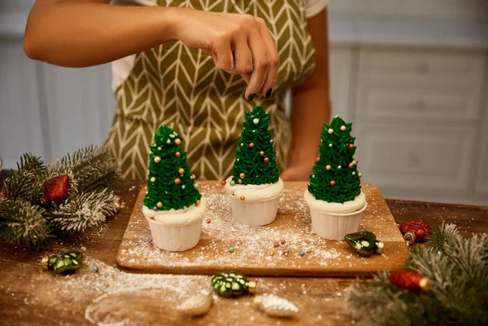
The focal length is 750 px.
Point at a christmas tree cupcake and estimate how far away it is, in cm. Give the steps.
Pixel: (335, 184)
Endpoints: (335, 238), (337, 116)
Apparent size = sqrt((337 - 335)**2 + (238 - 116)**2) = 122 px
Real size ~ 13.7 cm
Depth = focal length * real size / apparent size = 750 * 13.7 / 122 = 84.2 cm
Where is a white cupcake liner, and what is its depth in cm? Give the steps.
Pixel: (175, 235)
Endpoints: (150, 234), (199, 235)
Apparent size = sqrt((199 - 150)**2 + (235 - 234)**2) = 49 px
Real size ~ 5.4 cm
Depth = focal length * real size / apparent size = 750 * 5.4 / 49 = 82.7 cm
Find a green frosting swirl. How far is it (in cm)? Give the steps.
Pixel: (169, 174)
Endpoints: (163, 125), (174, 209)
Apparent size = sqrt((174 - 163)**2 + (209 - 125)**2) = 85 px
Real size ~ 9.0 cm
Depth = focal length * real size / apparent size = 750 * 9.0 / 85 = 79.4 cm
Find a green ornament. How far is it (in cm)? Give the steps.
Pixel: (232, 284)
Endpoints: (211, 283), (255, 286)
Apparent size = sqrt((255 - 211)**2 + (286 - 283)**2) = 44 px
Real size ~ 4.4 cm
Depth = focal length * real size / apparent size = 750 * 4.4 / 44 = 75.0 cm
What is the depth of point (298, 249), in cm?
82.7
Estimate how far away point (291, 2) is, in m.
1.09
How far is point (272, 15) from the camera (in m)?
1.08
